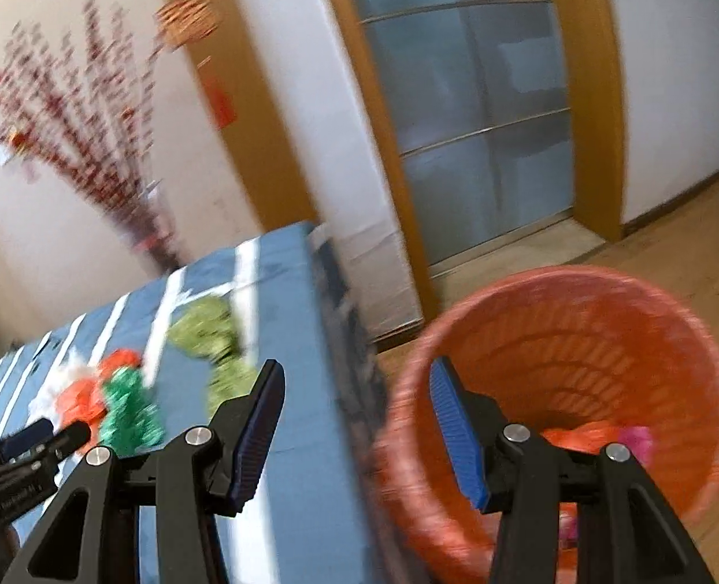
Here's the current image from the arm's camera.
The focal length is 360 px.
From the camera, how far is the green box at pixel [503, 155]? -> no green box in this image
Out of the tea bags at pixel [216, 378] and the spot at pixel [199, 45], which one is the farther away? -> not found
Now find how far the bags at pixel [128, 409] is from the spot at pixel [428, 133]. -> 1221 millimetres
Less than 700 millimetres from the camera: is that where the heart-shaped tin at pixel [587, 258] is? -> no heart-shaped tin visible
